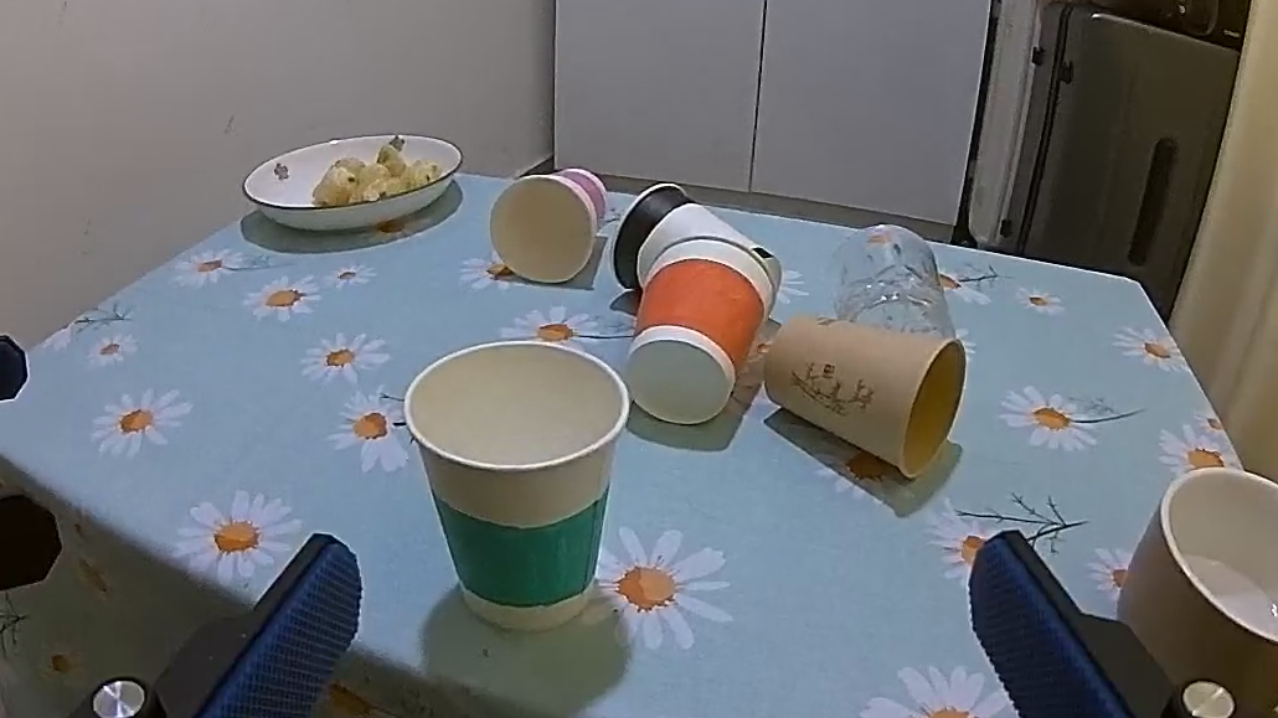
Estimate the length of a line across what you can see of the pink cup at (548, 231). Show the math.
Real size ≈ 7.7 cm
Edge pixels: (548, 174), (548, 284)
Size in pixels = 284 - 174 = 110 px
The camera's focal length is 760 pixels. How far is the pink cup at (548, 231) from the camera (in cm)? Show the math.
Distance = focal length × real size / size in pixels = 760 × 7.7 / 110 = 53.2 cm
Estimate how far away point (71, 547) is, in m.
0.313
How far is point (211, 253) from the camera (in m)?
0.554
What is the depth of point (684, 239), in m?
0.433
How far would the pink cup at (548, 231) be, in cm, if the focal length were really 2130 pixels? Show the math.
Distance = focal length × real size / size in pixels = 2130 × 7.7 / 110 = 149.1 cm
